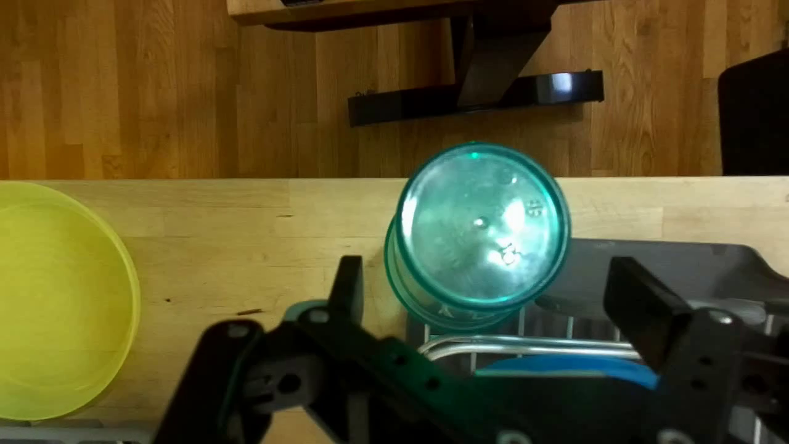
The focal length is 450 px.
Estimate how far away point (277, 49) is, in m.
1.24
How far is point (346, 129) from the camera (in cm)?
122.9
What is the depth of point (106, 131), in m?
1.29
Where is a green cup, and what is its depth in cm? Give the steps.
Position in the image: (478, 236)
Edge pixels: (413, 176), (534, 298)
Apparent size = √((534 - 413)² + (298 - 176)²) = 172 px
Physical size ≈ 6.2 cm
Depth = focal length · physical size / apparent size = 450 · 6.2 / 172 = 16.2 cm
